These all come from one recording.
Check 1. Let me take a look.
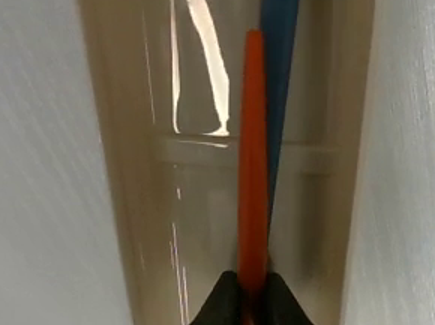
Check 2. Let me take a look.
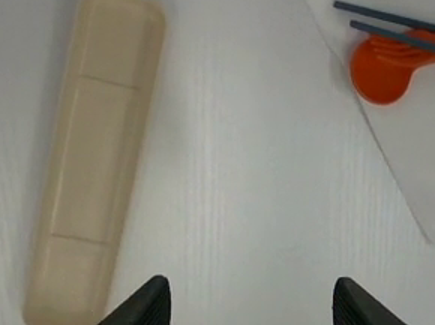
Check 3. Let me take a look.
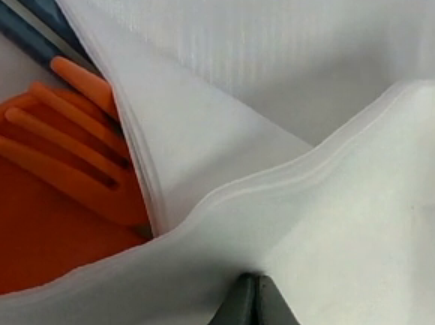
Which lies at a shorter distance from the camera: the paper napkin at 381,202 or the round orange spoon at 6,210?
round orange spoon

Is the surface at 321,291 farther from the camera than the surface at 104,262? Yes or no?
yes

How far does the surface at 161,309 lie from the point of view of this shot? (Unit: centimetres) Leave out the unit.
13.4

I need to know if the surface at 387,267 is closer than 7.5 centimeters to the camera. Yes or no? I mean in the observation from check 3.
no

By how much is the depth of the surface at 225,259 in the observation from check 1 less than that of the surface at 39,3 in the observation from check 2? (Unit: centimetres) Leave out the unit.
19.1

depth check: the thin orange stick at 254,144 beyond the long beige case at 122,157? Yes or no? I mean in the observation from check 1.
no

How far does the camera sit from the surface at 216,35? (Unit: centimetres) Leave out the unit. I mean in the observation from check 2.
35.5

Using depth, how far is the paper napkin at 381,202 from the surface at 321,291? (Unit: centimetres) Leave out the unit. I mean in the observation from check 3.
3.0

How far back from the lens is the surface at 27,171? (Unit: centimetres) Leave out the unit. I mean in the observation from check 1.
14.7

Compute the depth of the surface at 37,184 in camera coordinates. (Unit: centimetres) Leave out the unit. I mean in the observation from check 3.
11.6

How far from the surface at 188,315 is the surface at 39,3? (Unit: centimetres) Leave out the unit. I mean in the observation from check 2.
20.7

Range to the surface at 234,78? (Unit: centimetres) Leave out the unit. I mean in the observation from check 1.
12.1

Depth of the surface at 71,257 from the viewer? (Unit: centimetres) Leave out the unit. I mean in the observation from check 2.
36.2

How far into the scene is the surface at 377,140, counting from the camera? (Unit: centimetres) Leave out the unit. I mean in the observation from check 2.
37.7

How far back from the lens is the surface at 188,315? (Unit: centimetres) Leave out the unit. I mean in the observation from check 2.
38.2

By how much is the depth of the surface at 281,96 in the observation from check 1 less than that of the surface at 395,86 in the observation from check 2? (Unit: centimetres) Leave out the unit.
24.7

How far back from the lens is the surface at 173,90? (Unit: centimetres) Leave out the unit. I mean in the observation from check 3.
12.8

